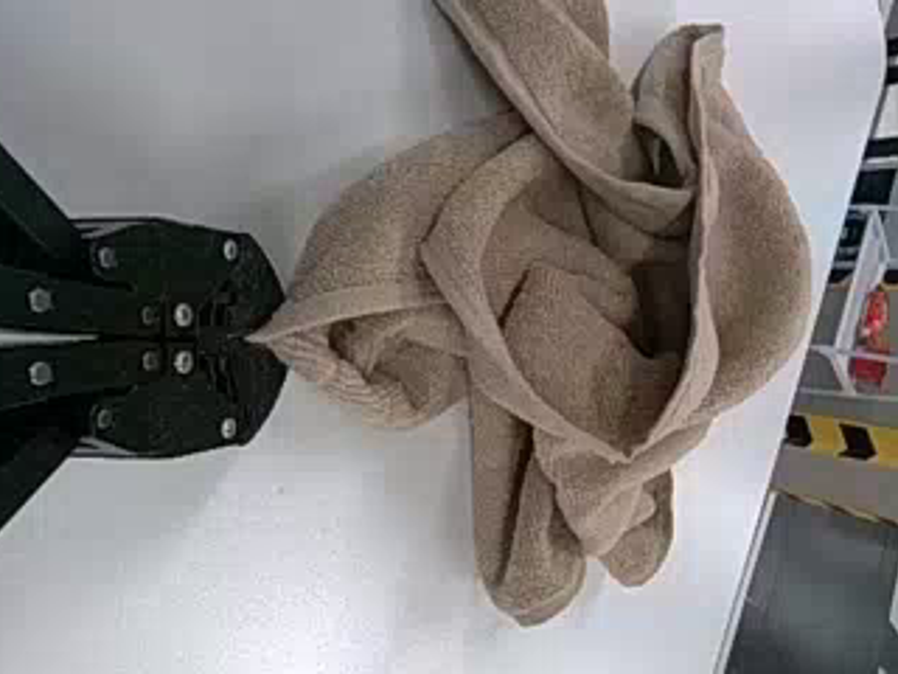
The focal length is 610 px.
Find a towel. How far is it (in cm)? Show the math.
Location: (554, 273)
Edges: (361, 183), (745, 394)
Size in the image = sqrt((745 - 361)^2 + (394 - 183)^2) = 438 px
Physical size: about 17.7 cm
Depth = focal length * physical size / size in the image = 610 * 17.7 / 438 = 24.7 cm
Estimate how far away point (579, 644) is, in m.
0.357
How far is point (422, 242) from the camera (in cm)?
20.8
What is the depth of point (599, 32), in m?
0.296
